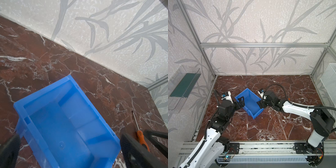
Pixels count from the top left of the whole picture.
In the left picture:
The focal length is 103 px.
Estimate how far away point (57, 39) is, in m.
0.545
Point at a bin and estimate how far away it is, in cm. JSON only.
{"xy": [63, 133], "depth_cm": 29.9}
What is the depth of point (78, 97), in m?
0.275
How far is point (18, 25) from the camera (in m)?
0.443
